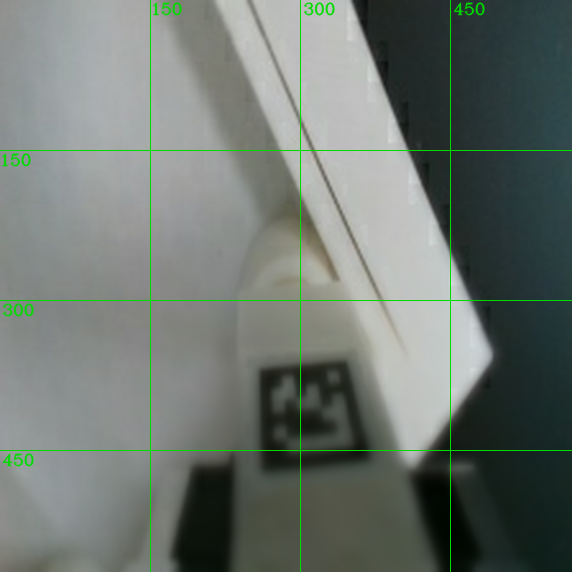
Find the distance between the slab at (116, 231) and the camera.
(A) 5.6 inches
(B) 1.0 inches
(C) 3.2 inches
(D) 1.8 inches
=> (A) 5.6 inches
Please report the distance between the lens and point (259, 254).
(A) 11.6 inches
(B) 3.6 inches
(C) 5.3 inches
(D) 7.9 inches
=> (C) 5.3 inches
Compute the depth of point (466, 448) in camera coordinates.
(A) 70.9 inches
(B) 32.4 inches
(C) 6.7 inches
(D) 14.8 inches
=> (C) 6.7 inches
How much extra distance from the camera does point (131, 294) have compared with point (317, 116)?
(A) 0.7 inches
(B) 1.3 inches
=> (B) 1.3 inches
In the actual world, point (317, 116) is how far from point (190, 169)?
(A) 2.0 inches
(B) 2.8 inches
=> (A) 2.0 inches
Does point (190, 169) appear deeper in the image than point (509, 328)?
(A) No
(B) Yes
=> (A) No
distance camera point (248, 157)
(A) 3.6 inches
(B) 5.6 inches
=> (B) 5.6 inches
